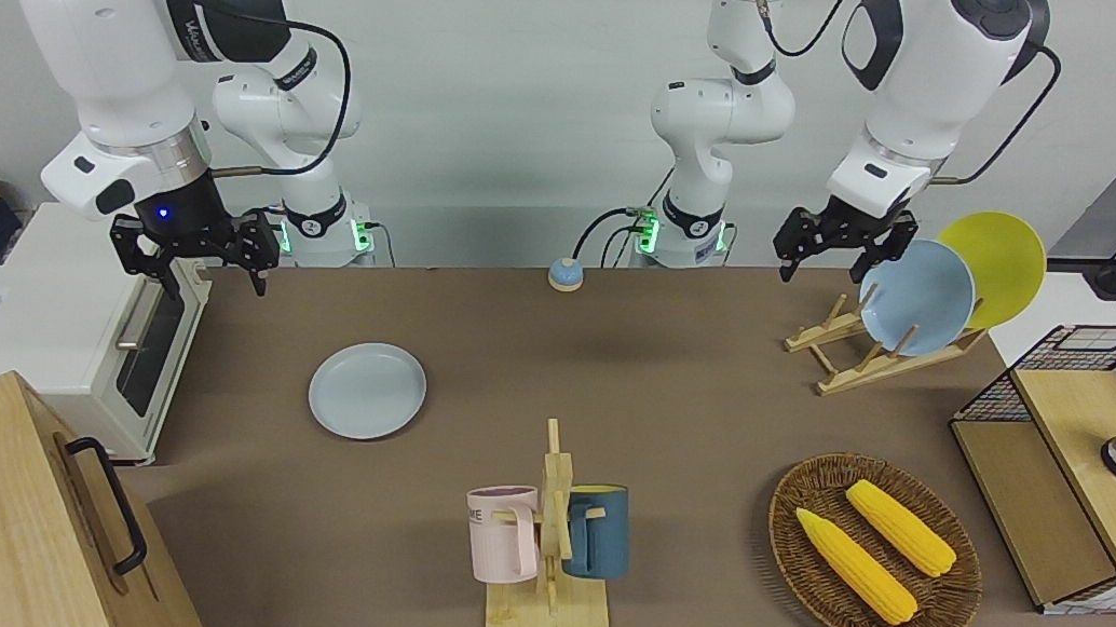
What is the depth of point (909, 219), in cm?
76.1
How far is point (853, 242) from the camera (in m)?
0.778
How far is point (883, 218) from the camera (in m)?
0.714
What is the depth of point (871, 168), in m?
0.653
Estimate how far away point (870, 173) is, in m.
0.652
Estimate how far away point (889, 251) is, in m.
0.796
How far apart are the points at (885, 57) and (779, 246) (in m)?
0.224
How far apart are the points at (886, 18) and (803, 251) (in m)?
0.249
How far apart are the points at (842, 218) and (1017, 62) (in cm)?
20.2
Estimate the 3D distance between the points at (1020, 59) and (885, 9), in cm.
14.8
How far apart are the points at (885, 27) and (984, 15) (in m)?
0.090
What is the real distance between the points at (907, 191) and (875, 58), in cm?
13.1
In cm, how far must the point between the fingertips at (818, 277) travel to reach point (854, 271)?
4.4
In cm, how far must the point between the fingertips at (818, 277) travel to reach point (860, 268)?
4.9
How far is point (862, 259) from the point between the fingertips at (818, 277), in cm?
5.4
